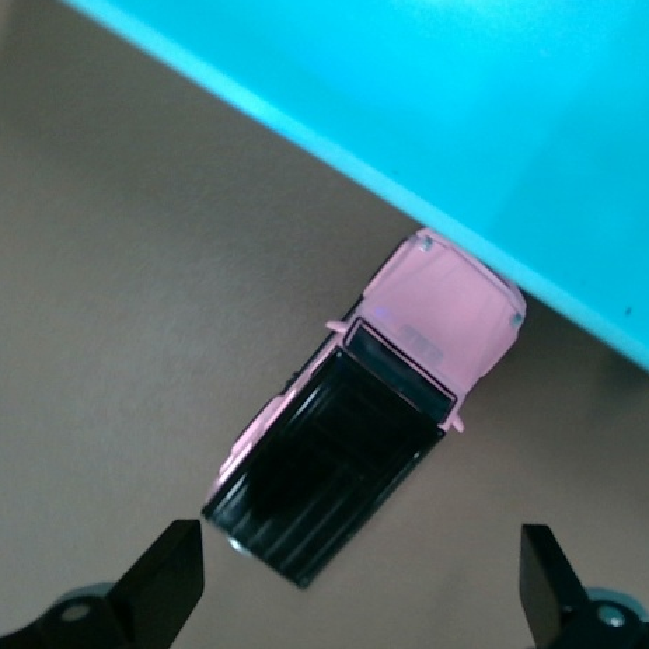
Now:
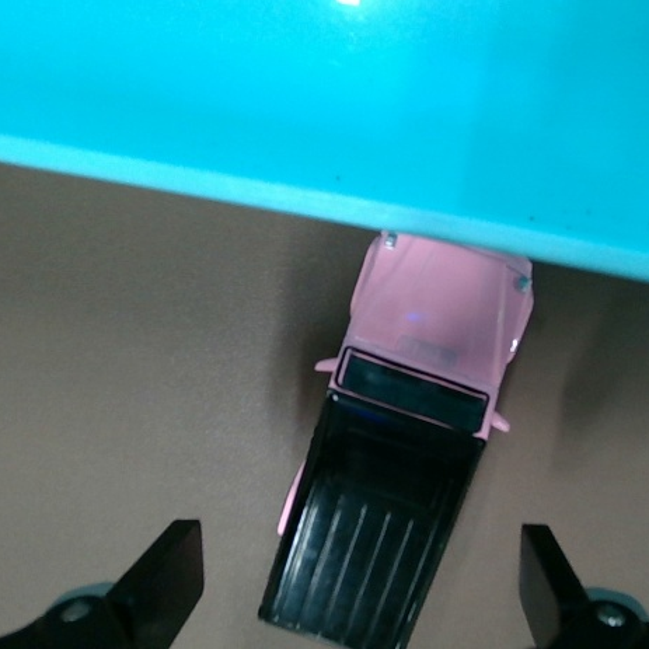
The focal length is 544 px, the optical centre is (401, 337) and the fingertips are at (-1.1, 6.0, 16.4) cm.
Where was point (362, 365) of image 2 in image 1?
[365, 336]
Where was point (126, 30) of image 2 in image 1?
out of view
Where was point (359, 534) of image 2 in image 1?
[312, 472]
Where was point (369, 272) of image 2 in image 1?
[398, 263]
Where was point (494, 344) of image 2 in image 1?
[475, 358]
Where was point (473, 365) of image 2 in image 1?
[453, 369]
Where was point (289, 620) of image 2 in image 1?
[225, 524]
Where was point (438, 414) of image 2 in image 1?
[413, 398]
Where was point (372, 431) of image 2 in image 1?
[359, 392]
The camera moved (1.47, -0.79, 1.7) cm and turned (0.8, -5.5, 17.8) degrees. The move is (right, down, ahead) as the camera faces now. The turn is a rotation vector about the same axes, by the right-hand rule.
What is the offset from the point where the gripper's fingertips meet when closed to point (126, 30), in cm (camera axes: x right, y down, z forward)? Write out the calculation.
In image 1: out of view, so can't triangulate
Estimated depth ≈ 15.9 cm
Right of the camera = (x - centre x) * depth / focal length = (126 - 401) * 15.9 / 544 = -8.0 cm
Down from the camera = (y - centre y) * depth / focal length = (30 - 337) * 15.9 / 544 = -9.0 cm
Offset = (right, down, depth) - fingertips = (-8.0, -9.0, 15.9) - (-1.1, 6.0, 16.4) = (-6.9, -15.0, -0.5) cm
Between the fingers? no
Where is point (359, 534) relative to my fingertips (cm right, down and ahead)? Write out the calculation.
In image 1: (312, 472)
Lens distortion: small
Corrected for the turn = (312, 472) rotated by (-0.8, 5.5, -17.8) degrees = (410, 492)
Disparity in x = 410 - 359 = 51 px
Pixels from centre = 410 - 401 = 9 px
Depth = (focal length * move right - pixels from centre * move ahead) / disparity = (544 * 1.47 - 9 * 1.7) / 51 = (799.68 - 15.3) / 51 = 784.38 / 51 = 15.4 cm
Right of the camera = (x - centre x) * depth / focal length = (359 - 401) * 15.4 / 544 = -1.2 cm
Down from the camera = (y - centre y) * depth / focal length = (534 - 337) * 15.4 / 544 = 5.6 cm
Offset = (right, down, depth) - fingertips = (-1.2, 5.6, 15.4) - (-1.1, 6.0, 16.4) = (-0.1, -0.4, -1.0) cm
Between the fingers? yes
